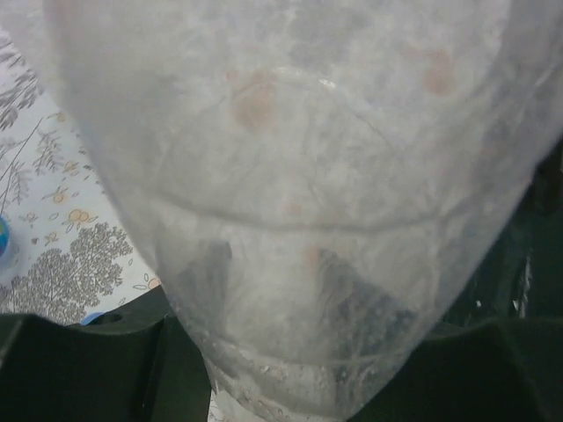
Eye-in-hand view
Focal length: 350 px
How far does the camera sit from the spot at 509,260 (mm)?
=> Around 322 mm.
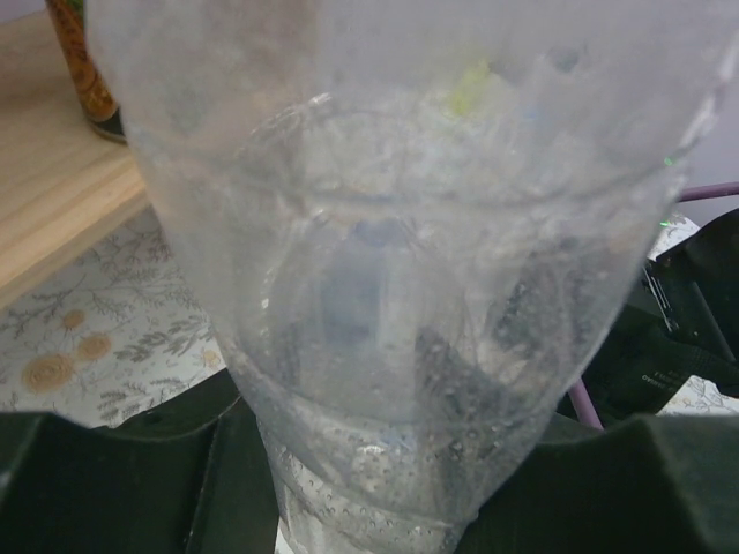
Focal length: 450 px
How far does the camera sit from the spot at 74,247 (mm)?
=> Around 236 mm.
